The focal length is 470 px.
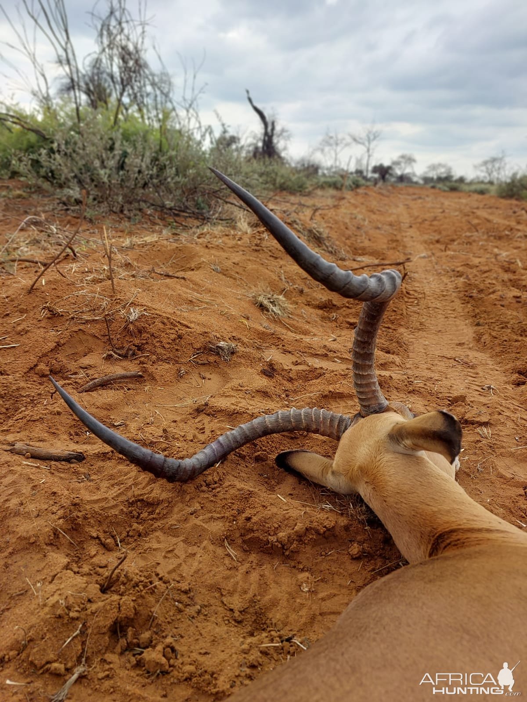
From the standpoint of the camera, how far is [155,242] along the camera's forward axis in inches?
230

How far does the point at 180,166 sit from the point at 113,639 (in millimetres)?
7592

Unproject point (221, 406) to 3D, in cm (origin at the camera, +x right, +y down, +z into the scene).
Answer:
(-29, 39, 333)

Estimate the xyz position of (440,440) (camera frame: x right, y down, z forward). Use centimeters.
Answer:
(72, 36, 190)

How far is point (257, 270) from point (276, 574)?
12.9ft

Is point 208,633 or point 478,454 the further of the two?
point 478,454

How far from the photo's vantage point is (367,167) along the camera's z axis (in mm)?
32875

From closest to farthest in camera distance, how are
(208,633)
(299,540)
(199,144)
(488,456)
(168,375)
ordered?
(208,633)
(299,540)
(488,456)
(168,375)
(199,144)

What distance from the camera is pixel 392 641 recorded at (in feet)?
4.59

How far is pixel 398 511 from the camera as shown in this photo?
2129 mm

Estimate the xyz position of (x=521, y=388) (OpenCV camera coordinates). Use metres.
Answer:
(2.16, 0.31, 3.92)

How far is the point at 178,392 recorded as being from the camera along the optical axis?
3.52m

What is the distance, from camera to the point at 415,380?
3928 millimetres

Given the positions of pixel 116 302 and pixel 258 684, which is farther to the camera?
pixel 116 302

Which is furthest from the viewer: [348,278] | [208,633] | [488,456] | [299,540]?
[488,456]

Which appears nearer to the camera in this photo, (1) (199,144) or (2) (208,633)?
(2) (208,633)

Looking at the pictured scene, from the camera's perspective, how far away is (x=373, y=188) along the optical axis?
891 inches

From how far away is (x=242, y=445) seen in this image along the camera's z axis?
2863mm

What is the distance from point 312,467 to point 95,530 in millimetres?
1230

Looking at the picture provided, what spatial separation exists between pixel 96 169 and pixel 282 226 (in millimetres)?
6676

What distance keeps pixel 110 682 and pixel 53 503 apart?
933 millimetres

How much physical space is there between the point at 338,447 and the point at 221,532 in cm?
83

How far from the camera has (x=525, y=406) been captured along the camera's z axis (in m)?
3.65
